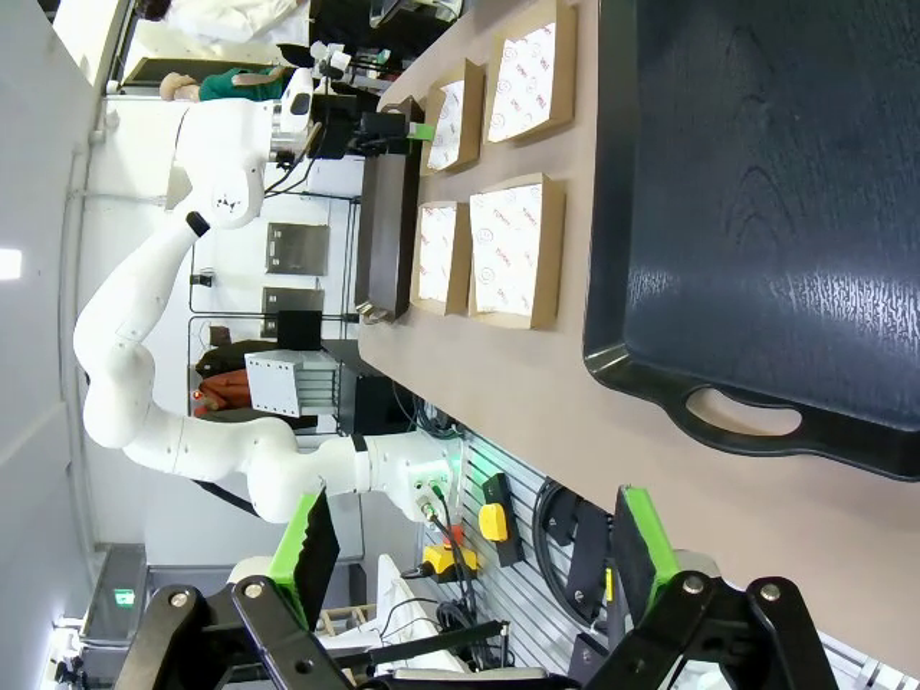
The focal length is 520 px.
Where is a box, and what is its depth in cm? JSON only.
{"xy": [519, 214], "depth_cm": 51.1}
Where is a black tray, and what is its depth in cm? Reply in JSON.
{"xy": [755, 236], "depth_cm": 28.1}
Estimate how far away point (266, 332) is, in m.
3.94
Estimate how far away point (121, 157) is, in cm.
338.7
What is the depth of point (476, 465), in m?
0.93
